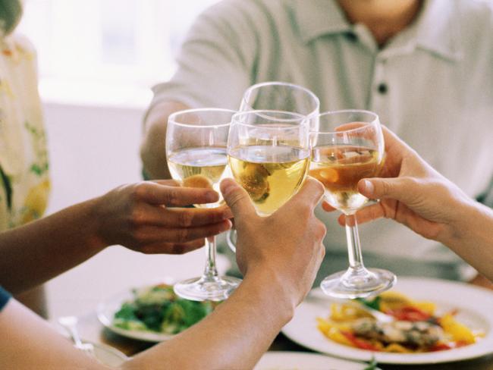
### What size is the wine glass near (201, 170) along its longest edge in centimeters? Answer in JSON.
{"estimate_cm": 16.5}

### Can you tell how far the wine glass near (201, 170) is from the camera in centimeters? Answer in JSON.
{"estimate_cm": 86.5}

